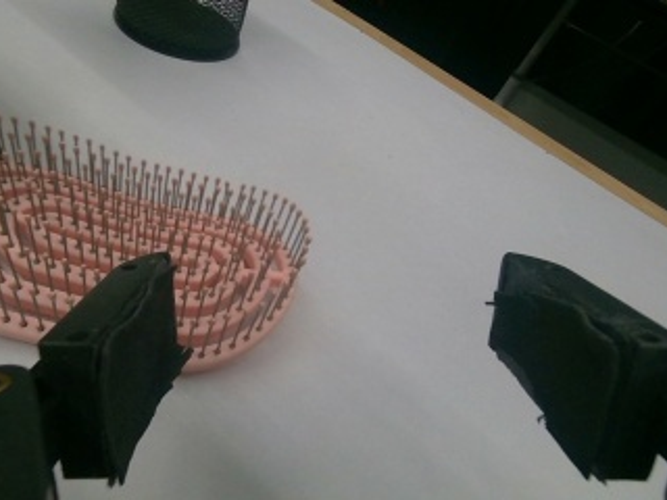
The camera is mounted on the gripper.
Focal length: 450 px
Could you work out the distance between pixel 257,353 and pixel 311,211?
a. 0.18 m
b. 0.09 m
b

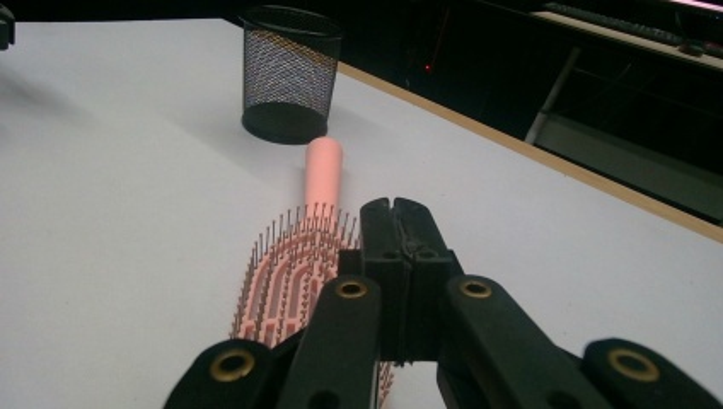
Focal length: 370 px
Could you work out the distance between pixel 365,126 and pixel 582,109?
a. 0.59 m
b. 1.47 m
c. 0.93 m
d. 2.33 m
b

